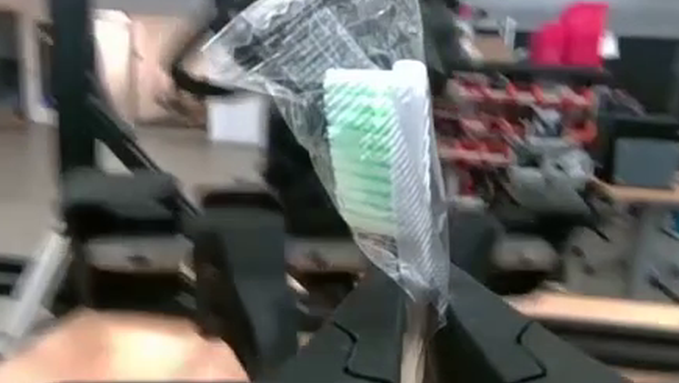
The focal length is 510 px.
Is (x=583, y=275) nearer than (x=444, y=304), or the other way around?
(x=444, y=304)

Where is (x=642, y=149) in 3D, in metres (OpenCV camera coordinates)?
(1.164, -0.162, 1.876)

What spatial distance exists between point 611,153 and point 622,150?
0.184 feet

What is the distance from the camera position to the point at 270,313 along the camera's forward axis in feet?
0.487

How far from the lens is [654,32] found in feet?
12.757

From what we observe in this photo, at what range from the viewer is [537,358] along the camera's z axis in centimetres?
6.2

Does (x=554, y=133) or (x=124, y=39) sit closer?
(x=554, y=133)

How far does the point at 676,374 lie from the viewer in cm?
48.2

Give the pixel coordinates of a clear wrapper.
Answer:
[367,143]

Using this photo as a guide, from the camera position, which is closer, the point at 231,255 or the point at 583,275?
the point at 231,255

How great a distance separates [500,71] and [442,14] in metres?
2.000

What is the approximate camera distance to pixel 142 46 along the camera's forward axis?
4722 mm

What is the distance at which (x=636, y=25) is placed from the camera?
3926 millimetres

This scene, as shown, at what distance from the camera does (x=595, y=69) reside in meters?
1.883

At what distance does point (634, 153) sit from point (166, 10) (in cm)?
428.2

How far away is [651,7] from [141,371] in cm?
462.0

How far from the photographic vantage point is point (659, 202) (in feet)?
6.068

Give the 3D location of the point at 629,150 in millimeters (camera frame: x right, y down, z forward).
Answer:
(1118, -156, 1882)
